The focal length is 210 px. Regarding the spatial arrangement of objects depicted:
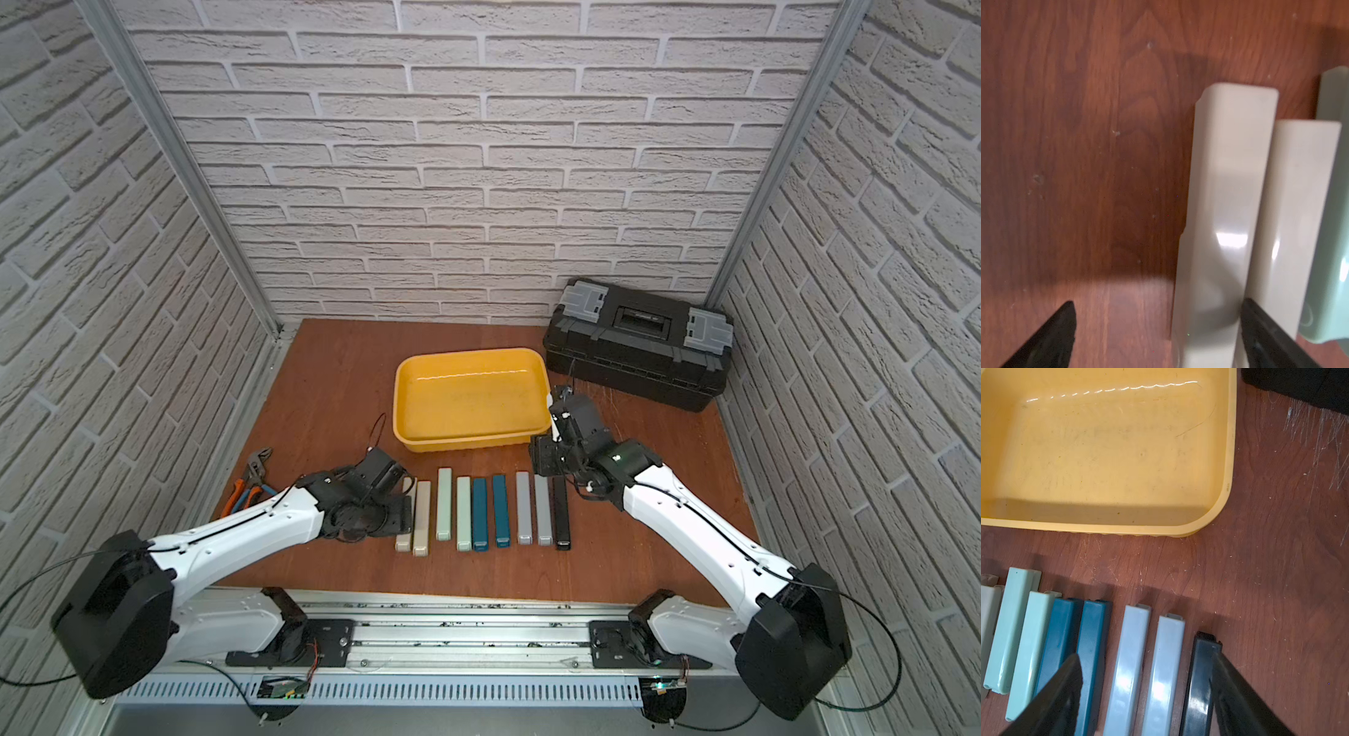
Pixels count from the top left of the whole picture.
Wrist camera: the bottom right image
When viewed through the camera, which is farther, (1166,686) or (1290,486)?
(1290,486)

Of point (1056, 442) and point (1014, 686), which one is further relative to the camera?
point (1056, 442)

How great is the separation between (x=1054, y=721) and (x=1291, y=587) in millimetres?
246

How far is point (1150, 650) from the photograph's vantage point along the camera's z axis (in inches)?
9.48

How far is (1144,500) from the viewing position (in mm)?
275

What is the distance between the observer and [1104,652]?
0.24 meters

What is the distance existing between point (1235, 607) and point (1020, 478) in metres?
0.35

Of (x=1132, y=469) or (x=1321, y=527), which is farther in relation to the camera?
(x=1132, y=469)

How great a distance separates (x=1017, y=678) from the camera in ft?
0.74

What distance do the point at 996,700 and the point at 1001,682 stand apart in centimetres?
4.8

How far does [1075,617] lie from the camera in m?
0.24

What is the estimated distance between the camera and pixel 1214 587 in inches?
9.71

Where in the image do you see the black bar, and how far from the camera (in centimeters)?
(1199, 686), 19.6 centimeters

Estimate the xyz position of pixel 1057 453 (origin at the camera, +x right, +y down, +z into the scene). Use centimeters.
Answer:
(-16.5, -14.2, 30.4)

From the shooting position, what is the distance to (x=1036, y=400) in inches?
12.99

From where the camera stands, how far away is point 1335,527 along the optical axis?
0.24m

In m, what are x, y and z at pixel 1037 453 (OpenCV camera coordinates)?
(-0.202, -0.146, 0.309)

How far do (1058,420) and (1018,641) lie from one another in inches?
12.17
